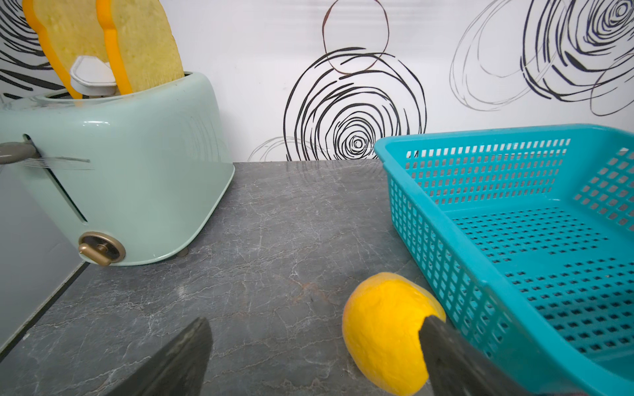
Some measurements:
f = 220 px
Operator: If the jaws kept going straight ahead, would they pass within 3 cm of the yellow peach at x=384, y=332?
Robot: no
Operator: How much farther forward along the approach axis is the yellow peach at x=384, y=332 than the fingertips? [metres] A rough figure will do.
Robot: Roughly 0.03 m.
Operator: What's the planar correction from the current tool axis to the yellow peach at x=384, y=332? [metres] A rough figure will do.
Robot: Right: 0.04 m, then down: 0.04 m.
